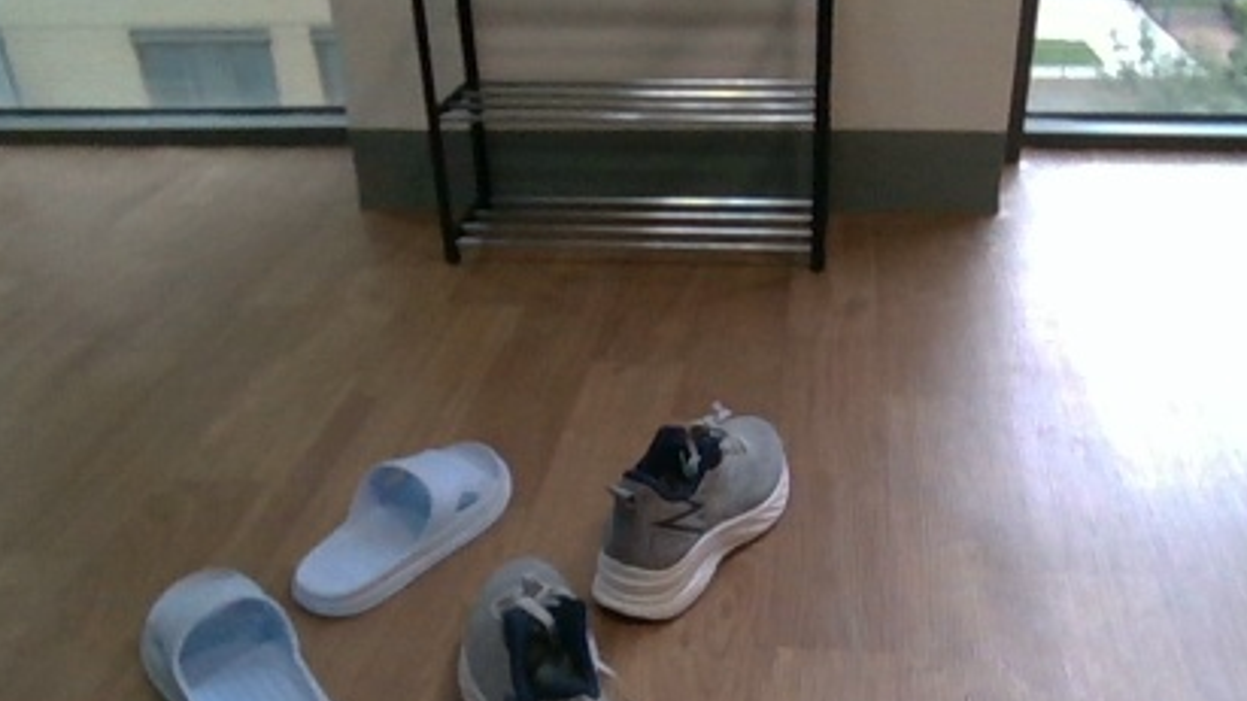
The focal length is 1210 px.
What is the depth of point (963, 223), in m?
1.69
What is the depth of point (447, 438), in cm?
118.8
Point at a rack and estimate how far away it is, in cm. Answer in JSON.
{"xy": [790, 220], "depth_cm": 172.9}
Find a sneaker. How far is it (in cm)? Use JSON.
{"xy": [526, 672], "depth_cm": 73.5}
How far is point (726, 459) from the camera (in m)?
0.98
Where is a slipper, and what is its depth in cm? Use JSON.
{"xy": [426, 505], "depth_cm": 100.9}
